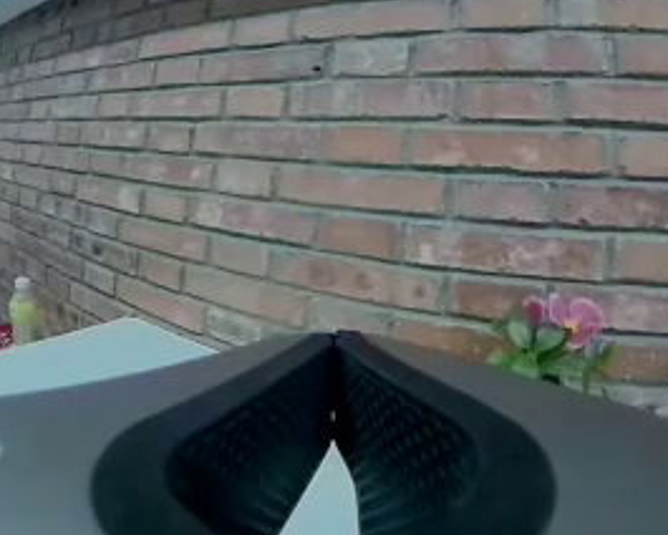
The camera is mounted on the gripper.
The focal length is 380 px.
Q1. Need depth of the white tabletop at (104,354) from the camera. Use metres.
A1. About 0.553 m.

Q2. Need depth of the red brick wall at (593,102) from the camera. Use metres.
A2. About 0.350 m.

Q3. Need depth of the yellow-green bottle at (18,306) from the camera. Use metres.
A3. About 0.714 m.

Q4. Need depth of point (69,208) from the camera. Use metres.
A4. About 0.761 m.

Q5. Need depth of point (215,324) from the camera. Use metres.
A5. About 0.620 m.

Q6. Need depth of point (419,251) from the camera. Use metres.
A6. About 0.466 m.

